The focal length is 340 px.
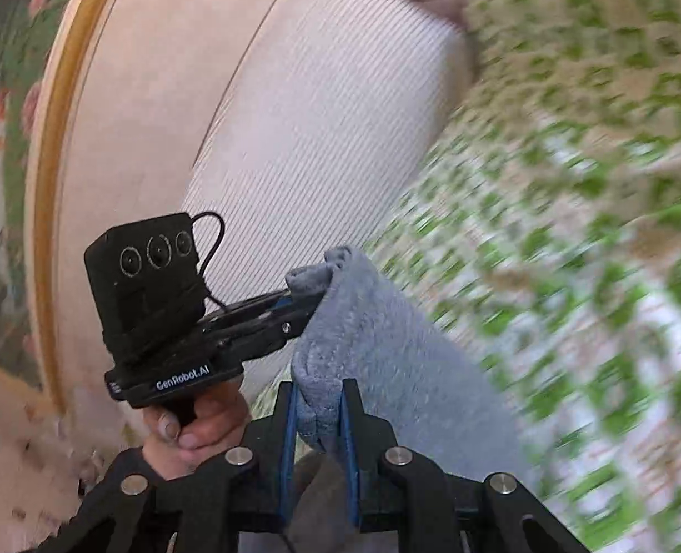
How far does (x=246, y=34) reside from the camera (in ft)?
2.057

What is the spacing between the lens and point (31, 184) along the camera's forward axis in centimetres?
70.1

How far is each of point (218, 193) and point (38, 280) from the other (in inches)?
33.99

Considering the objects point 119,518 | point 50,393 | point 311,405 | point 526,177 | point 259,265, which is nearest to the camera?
point 119,518

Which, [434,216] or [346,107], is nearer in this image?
[434,216]

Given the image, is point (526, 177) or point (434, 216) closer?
point (526, 177)

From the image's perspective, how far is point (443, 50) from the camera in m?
0.493

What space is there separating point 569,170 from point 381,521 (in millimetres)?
276

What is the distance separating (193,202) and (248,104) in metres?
0.233

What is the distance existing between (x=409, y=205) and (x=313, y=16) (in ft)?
1.351

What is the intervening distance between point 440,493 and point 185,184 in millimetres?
879

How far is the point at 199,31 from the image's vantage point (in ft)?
2.013

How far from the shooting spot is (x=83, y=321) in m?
0.992

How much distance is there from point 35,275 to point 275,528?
1311 millimetres

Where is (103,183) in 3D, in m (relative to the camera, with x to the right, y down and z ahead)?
(-0.655, -0.278, 0.769)

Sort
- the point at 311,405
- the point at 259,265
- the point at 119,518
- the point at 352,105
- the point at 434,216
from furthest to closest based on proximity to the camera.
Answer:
the point at 259,265 > the point at 352,105 > the point at 434,216 > the point at 311,405 > the point at 119,518

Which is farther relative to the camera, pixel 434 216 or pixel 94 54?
pixel 94 54

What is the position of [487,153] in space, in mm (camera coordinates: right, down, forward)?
(165, -139, 341)

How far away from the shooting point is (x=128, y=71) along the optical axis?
638 millimetres

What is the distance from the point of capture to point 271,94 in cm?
56.4

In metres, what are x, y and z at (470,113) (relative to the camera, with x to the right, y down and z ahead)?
(0.180, -0.225, 0.410)

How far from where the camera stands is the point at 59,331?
3.306 ft

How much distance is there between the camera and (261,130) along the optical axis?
1.941 feet
